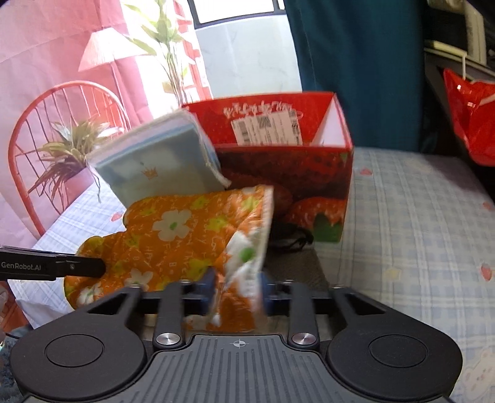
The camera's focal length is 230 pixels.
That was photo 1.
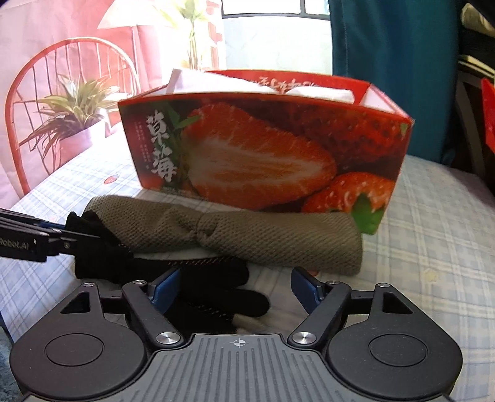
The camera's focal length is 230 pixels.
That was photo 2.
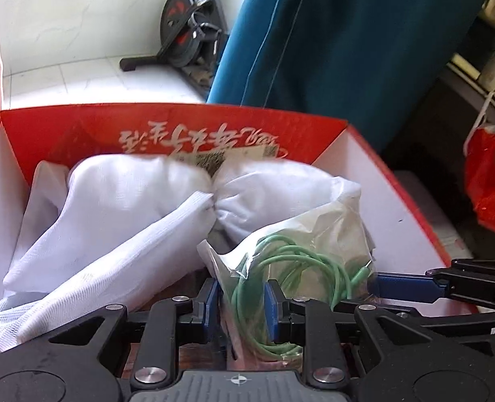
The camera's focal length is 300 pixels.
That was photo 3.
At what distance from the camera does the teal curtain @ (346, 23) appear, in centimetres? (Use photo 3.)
29.5 centimetres.
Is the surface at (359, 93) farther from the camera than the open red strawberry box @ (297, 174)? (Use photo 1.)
Yes.
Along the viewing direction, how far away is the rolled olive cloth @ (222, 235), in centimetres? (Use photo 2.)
19.7 centimetres.
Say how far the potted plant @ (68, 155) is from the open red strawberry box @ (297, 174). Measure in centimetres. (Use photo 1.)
58.4 centimetres.
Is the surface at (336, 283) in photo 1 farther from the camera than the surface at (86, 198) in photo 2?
No.
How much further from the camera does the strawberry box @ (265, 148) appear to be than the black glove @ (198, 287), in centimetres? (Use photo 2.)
2.9 centimetres.
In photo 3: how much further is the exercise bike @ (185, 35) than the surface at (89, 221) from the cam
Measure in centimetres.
115.9 centimetres.
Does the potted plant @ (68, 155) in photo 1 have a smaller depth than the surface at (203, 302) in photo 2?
No.
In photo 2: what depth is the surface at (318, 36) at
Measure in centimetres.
136.9 centimetres.
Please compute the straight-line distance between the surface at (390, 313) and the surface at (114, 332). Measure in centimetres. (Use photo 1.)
8.8 centimetres.
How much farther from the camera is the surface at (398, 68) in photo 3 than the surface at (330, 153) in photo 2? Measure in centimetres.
16.2 centimetres.
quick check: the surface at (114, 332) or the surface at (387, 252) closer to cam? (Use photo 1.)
The surface at (114, 332).
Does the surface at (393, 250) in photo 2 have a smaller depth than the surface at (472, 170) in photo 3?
Yes.
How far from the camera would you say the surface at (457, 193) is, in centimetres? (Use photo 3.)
61.7 centimetres.
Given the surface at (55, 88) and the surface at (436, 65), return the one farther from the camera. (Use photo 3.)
The surface at (55, 88).
